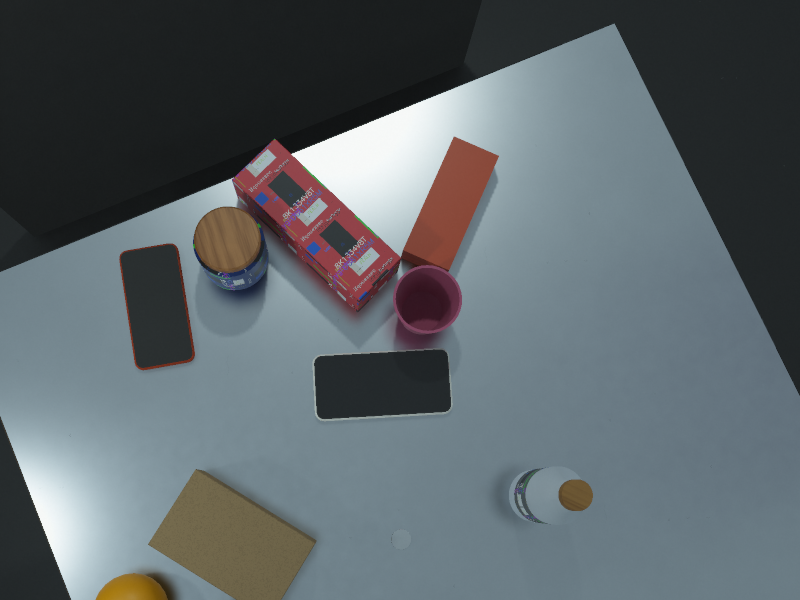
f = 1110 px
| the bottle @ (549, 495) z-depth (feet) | 4 |
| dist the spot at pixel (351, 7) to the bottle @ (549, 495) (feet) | 3 |
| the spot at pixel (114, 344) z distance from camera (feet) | 4 |
